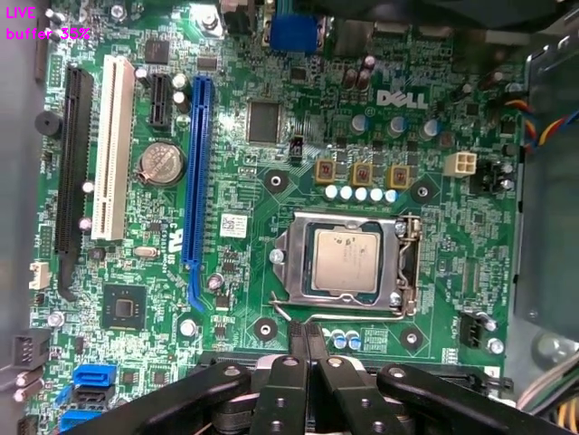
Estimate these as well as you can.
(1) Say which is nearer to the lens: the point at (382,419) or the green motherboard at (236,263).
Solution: the point at (382,419)
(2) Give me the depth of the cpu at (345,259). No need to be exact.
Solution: 18 cm
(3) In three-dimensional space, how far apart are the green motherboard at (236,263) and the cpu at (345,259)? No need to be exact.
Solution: 5 cm
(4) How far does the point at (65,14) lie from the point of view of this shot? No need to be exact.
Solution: 18 cm
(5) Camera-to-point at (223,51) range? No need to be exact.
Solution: 18 cm
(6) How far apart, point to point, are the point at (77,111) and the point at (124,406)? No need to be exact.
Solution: 14 cm
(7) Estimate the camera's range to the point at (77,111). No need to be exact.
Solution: 17 cm
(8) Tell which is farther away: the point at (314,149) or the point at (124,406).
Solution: the point at (314,149)
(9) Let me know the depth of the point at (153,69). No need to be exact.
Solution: 18 cm
